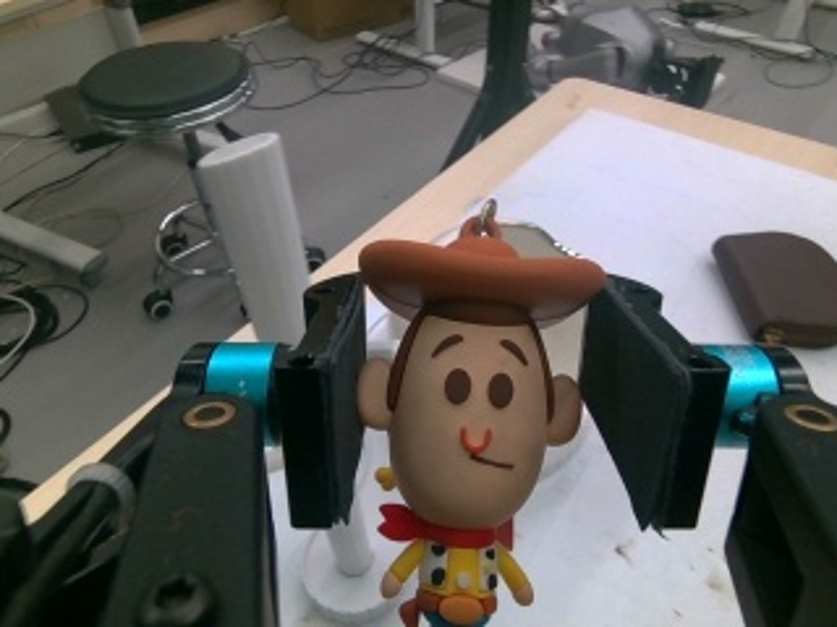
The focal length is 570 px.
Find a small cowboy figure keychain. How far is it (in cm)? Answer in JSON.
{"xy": [469, 403], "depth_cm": 8.2}
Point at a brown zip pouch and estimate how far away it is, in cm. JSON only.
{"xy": [791, 286], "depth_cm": 43.1}
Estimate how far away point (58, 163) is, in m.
1.778
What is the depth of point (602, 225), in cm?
52.7
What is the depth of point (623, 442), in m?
0.092
